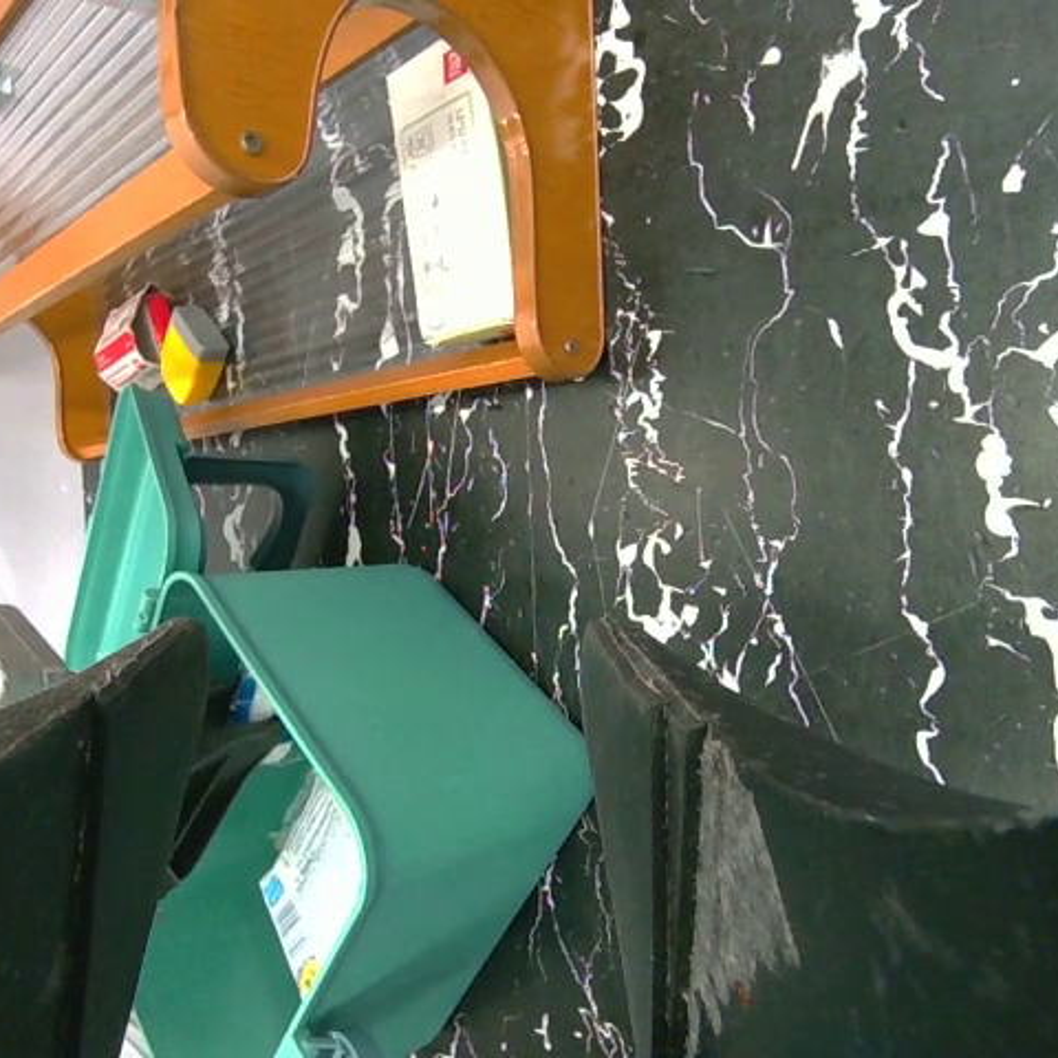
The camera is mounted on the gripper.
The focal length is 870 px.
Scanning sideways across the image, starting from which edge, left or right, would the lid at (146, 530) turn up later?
right
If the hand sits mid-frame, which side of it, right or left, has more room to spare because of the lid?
right
